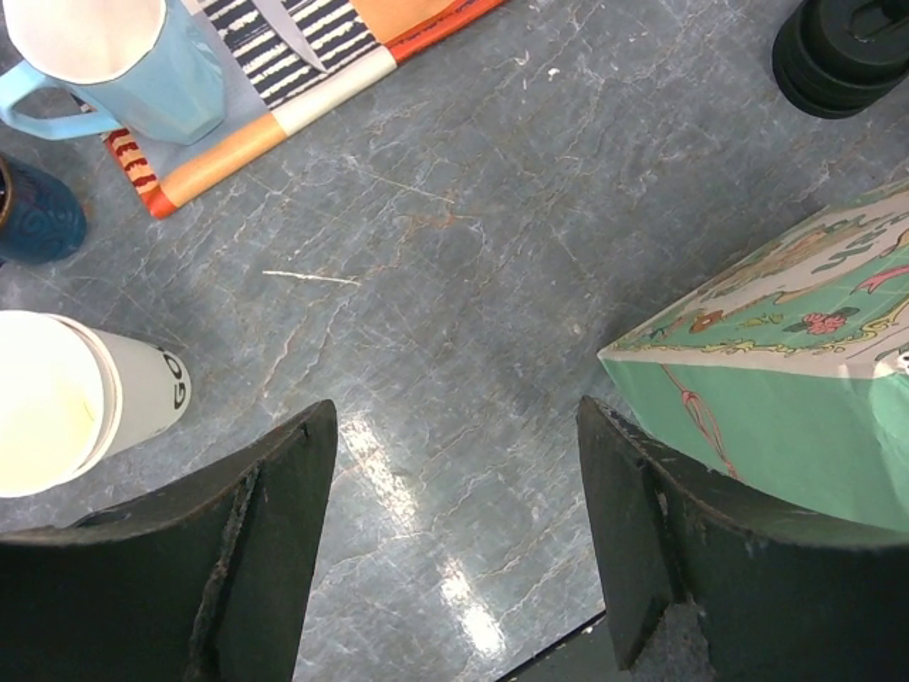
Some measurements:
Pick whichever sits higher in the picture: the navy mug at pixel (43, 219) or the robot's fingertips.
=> the navy mug at pixel (43, 219)
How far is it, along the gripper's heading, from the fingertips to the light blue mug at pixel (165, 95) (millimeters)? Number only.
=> 233
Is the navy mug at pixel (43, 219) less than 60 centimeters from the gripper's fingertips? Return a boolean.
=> true
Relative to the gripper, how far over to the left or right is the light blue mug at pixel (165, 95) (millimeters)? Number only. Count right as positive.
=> -170
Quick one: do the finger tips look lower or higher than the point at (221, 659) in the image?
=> higher
